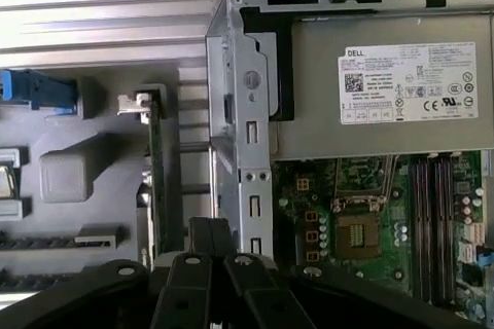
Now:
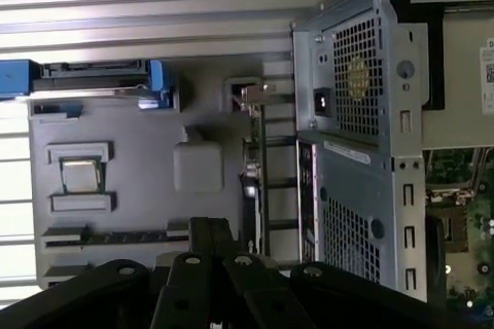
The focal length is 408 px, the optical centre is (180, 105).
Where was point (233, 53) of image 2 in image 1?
[147, 59]
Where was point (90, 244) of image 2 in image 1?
[0, 249]
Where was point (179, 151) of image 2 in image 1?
[43, 160]
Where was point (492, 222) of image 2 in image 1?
[404, 228]
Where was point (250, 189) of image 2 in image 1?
[145, 196]
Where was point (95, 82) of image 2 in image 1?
out of view
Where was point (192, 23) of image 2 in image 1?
[107, 29]
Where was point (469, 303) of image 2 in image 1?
hidden
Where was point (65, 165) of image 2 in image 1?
out of view
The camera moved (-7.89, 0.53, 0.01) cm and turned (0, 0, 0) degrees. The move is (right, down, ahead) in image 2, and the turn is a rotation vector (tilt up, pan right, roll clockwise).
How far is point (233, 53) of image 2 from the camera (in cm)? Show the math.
Match in image 1: (147, 59)
Lens distortion: small
Without the rotation = (147, 59) rotated by (0, 0, 0) degrees = (147, 59)
Disparity in x = 147 − 233 = -86 px
Pixels from centre = 147 − 180 = -33 px
Depth = (focal length × move right − pixels from centre × move ahead) / disparity = (408 × (-7.89) − (-33) × 0.01) / (-86) = (-3219.12 − (-0.33)) / (-86) = -3218.79 / (-86) = 37.4 cm
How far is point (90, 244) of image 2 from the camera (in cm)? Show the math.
Match in image 1: (0, 249)
Lens distortion: small
Without the rotation = (0, 249) rotated by (0, 0, 0) degrees = (0, 249)
Disparity in x = 0 − 90 = -90 px
Pixels from centre = 0 − 180 = -180 px
Depth = (focal length × move right − pixels from centre × move ahead) / disparity = (408 × (-7.89) − (-180) × 0.01) / (-90) = (-3219.12 − (-1.8)) / (-90) = -3217.32 / (-90) = 35.7 cm
